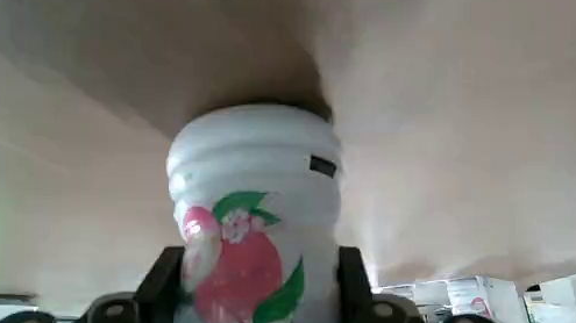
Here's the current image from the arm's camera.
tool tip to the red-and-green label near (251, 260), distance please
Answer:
Close to 3.7 centimeters.
